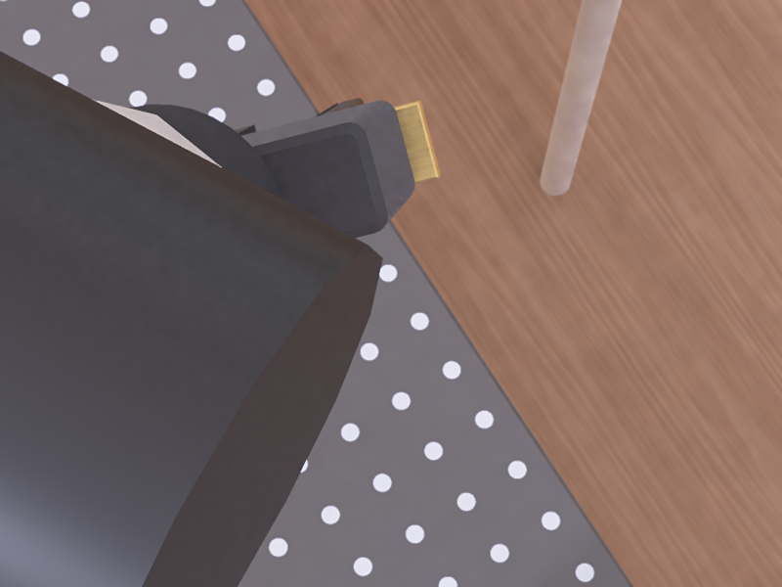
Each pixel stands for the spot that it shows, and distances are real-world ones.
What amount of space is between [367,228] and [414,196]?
1.318 metres

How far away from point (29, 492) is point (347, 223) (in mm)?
195

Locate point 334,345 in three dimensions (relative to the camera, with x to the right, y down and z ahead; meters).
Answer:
(-0.010, 0.009, 0.347)

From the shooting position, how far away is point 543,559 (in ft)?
3.108

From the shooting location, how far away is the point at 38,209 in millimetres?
303

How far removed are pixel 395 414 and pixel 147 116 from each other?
58.0 cm

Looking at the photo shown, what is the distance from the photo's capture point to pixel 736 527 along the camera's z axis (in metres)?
1.705

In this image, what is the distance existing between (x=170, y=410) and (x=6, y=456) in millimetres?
25

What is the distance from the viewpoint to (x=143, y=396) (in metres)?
0.290

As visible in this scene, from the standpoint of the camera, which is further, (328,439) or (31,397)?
(328,439)

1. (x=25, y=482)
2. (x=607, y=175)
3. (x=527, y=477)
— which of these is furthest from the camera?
(x=607, y=175)

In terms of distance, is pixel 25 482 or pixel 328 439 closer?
pixel 25 482

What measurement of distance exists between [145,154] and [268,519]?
0.088 meters

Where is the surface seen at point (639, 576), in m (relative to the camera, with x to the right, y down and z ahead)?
(0.217, 0.247, 1.692)

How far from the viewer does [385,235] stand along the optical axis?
0.994 metres

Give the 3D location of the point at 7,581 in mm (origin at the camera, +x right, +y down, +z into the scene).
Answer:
(-58, 43, 292)

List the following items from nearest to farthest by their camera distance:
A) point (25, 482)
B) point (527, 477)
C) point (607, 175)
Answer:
point (25, 482)
point (527, 477)
point (607, 175)

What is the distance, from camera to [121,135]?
32.5cm

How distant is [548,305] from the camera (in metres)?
1.761

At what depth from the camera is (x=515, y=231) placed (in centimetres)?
178.1

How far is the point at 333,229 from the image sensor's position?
326mm
